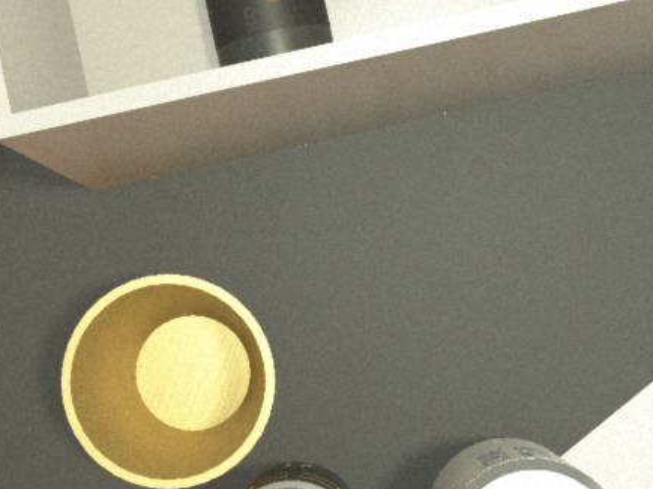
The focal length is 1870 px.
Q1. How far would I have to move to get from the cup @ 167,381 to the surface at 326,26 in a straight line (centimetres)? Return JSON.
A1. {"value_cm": 16.0}

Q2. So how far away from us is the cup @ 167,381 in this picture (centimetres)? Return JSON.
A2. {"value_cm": 76.9}

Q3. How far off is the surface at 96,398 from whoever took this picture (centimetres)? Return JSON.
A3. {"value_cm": 69.7}

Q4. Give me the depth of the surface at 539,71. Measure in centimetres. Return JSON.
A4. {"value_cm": 69.6}

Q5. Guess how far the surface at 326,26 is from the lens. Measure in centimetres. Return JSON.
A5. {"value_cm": 74.2}

